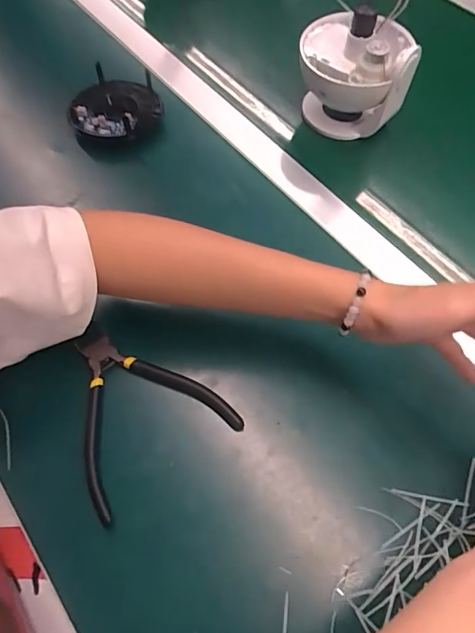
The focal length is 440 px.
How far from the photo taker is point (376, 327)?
27.2 centimetres

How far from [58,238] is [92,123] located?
0.237 metres

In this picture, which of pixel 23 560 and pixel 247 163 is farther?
pixel 247 163

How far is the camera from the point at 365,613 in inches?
11.06

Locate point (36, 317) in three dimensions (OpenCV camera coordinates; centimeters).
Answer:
(-12.9, 0.1, 27.9)

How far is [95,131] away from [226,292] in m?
0.272

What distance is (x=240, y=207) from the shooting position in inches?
18.61

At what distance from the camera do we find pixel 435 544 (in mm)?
298

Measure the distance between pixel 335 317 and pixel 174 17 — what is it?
0.677 meters

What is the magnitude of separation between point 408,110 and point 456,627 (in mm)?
661

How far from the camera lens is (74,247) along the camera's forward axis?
280 millimetres

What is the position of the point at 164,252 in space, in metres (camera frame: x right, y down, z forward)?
(-0.050, -0.043, 0.296)

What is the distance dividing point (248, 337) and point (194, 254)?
11.2 cm

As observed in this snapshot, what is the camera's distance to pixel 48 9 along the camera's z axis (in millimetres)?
636

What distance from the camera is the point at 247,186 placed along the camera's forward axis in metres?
0.460

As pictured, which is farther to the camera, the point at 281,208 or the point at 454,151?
the point at 454,151

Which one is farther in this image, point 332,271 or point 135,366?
point 135,366

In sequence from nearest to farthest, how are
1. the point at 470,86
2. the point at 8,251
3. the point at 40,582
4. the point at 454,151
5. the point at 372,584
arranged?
the point at 8,251 < the point at 372,584 < the point at 40,582 < the point at 470,86 < the point at 454,151

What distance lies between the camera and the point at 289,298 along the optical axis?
288 millimetres

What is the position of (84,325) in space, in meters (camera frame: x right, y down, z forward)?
(-0.110, 0.007, 0.315)

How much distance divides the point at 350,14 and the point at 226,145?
0.190 m

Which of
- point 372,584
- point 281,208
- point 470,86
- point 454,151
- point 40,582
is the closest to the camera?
point 372,584

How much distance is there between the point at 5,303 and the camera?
252 millimetres
